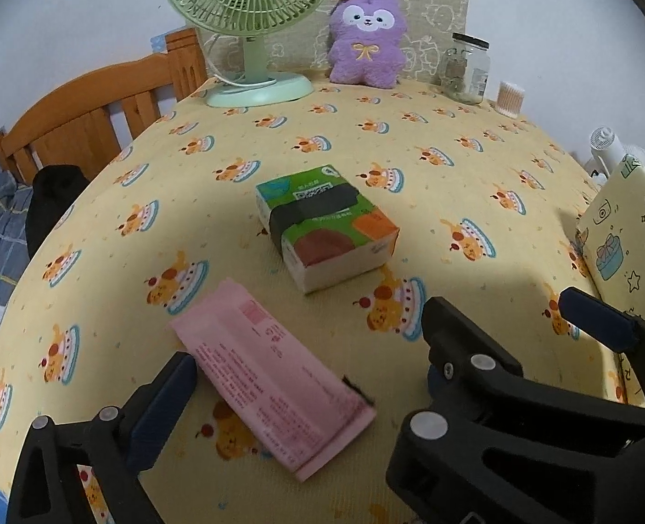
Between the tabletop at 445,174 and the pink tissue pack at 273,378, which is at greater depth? tabletop
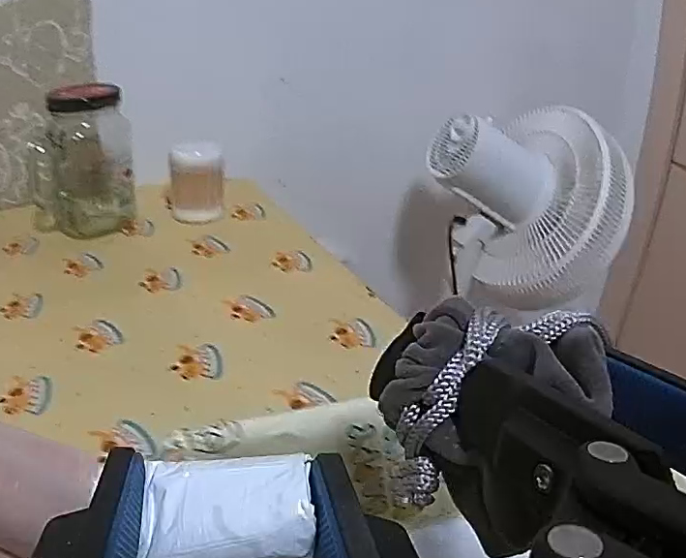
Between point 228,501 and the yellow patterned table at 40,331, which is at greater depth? yellow patterned table at 40,331
